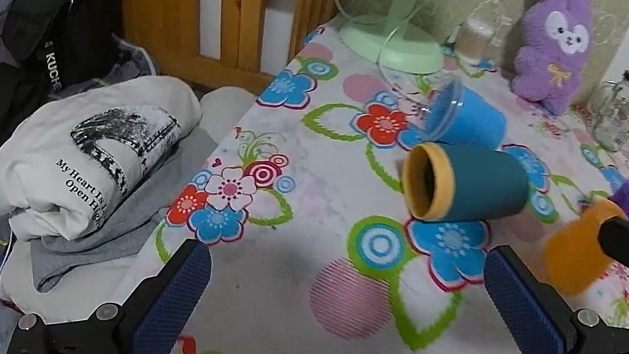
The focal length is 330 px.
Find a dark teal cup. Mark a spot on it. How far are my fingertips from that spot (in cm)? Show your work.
Where the fingertips would meet: pixel (344, 233), depth ≈ 13.1 cm
Dark teal cup: pixel (476, 183), depth ≈ 24.5 cm
Forward = object depth - fingertip depth = 24.5 - 13.1 = 11.4 cm
Right of the fingertips ≈ 10.4 cm
Down from the fingertips ≈ -0.6 cm
Total distance = sqrt(forward^2 + right^2 + down^2) = sqrt(11.4^2 + 10.4^2 + (-0.6)^2) = 15.4 cm
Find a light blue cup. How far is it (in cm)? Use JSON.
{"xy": [468, 117], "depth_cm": 31.3}
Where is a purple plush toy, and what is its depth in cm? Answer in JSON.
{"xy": [554, 48], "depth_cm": 44.4}
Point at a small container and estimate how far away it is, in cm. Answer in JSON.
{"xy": [476, 36], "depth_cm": 51.4}
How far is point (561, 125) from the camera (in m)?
0.474
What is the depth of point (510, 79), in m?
0.551
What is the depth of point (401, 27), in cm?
48.0
